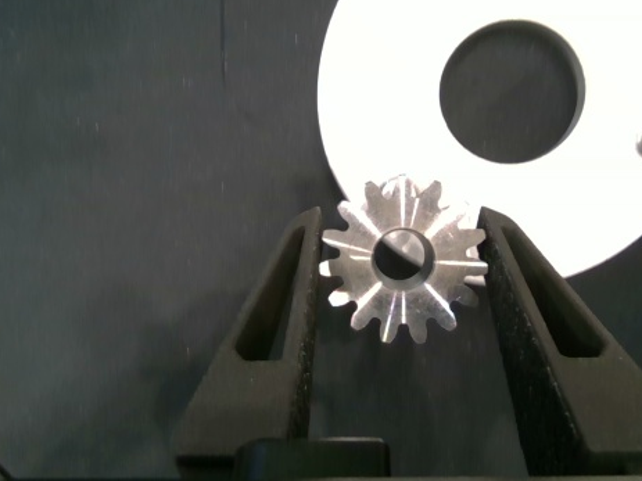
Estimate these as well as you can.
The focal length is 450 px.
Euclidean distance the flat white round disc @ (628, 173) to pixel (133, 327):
20.3 centimeters.
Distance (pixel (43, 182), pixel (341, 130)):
13.0 centimeters.
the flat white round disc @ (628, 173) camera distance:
14.7 centimeters.
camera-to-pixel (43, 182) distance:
19.8 centimeters.
